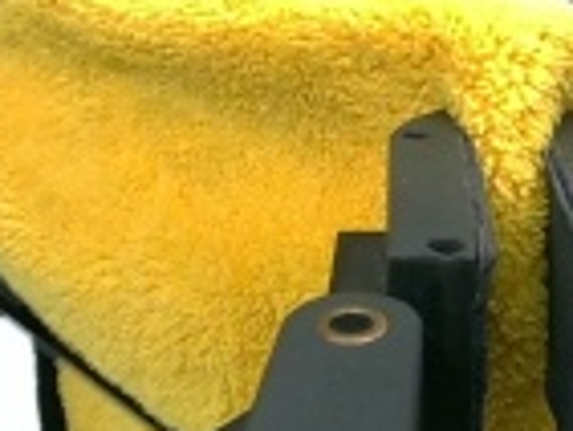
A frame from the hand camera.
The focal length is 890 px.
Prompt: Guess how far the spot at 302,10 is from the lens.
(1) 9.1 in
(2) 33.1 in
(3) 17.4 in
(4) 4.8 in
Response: (4)

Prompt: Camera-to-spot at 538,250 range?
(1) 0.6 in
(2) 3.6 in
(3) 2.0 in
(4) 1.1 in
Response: (2)

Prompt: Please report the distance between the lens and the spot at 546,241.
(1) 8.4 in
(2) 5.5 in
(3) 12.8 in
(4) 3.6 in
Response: (4)

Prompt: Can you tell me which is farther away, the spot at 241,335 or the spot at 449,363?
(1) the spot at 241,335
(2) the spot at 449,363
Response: (1)

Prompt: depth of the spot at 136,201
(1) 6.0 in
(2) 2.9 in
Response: (1)

